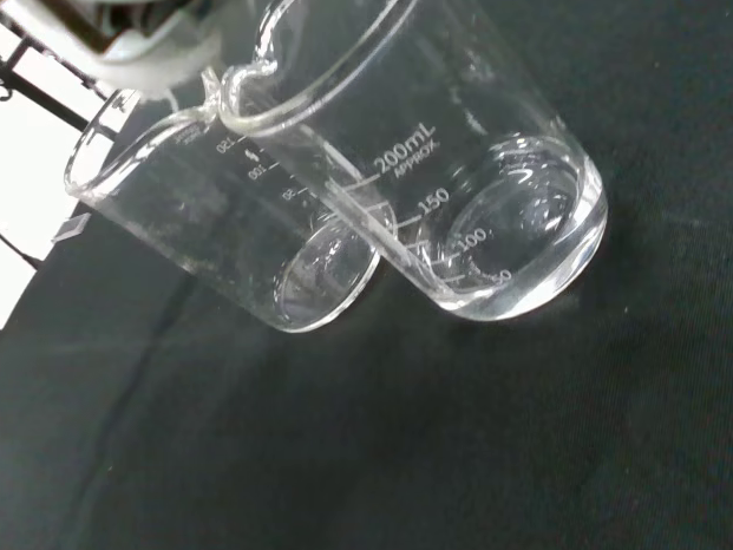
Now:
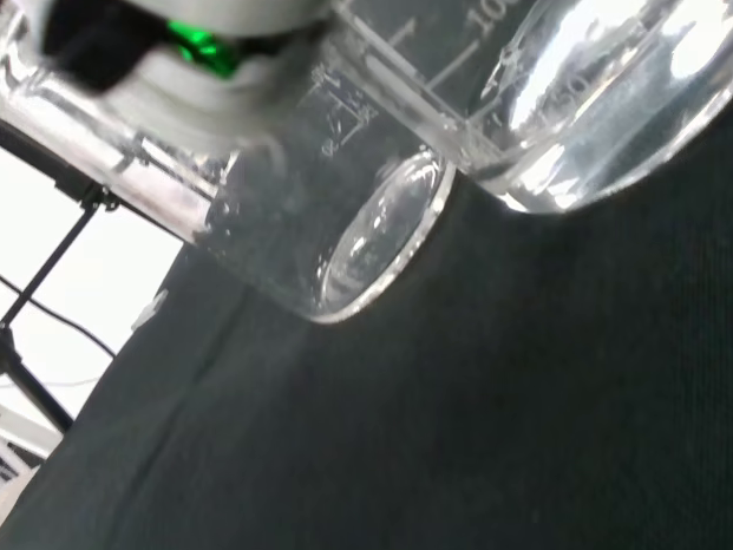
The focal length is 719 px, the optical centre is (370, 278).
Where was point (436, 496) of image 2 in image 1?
[374, 477]
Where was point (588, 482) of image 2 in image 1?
[452, 487]
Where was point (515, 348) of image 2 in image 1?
[419, 402]
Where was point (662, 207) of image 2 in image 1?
[501, 345]
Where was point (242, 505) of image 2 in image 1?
[233, 452]
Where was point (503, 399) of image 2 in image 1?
[412, 431]
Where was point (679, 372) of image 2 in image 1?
[496, 443]
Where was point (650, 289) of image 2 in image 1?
[489, 393]
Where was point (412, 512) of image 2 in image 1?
[360, 483]
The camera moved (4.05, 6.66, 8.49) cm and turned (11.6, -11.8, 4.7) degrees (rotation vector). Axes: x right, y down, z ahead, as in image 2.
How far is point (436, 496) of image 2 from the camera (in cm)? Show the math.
Match in image 1: (374, 477)
Lens distortion: small
Without the rotation = (374, 477) rotated by (-11.6, 11.8, -4.7) degrees = (556, 646)
Disparity in y = 646 - 496 = 150 px
Pixels from centre = 646 - 278 = 368 px
Depth = (focal length · move down - pixels from centre · move ahead) / disparity = (719 · 6.66 - 368 · 8.49) / 150 = (4788.54 - 3124.32) / 150 = 1664.22 / 150 = 11.1 cm
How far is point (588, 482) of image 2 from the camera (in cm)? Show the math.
Match in image 1: (452, 487)
Lens distortion: small
Without the rotation = (452, 487) rotated by (-11.6, 11.8, -4.7) degrees = (649, 658)
Disparity in y = 658 - 482 = 176 px
Pixels from centre = 658 - 278 = 380 px
Depth = (focal length · move down - pixels from centre · move ahead) / disparity = (719 · 6.66 - 380 · 8.49) / 176 = (4788.54 - 3226.2) / 176 = 1562.34 / 176 = 8.9 cm
